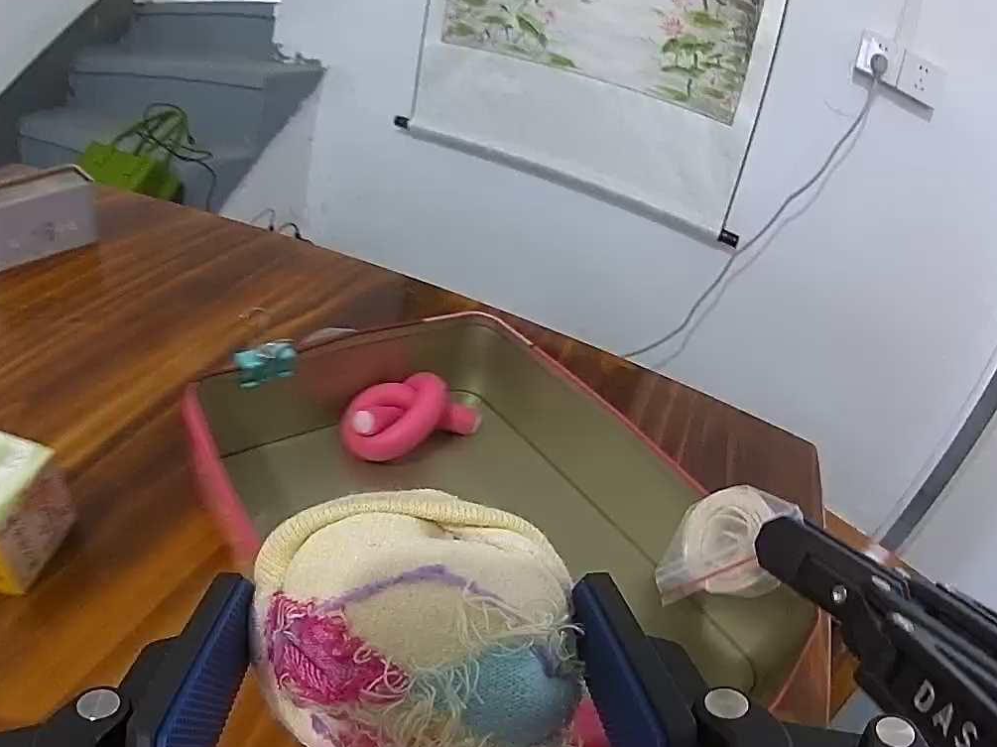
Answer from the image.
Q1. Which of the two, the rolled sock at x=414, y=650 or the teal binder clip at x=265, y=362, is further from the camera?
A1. teal binder clip

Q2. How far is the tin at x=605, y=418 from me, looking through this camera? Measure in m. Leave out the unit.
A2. 0.286

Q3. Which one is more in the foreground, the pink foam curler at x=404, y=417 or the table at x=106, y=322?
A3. pink foam curler

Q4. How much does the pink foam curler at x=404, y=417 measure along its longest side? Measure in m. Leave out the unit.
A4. 0.059

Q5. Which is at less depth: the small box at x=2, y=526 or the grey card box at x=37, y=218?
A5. small box

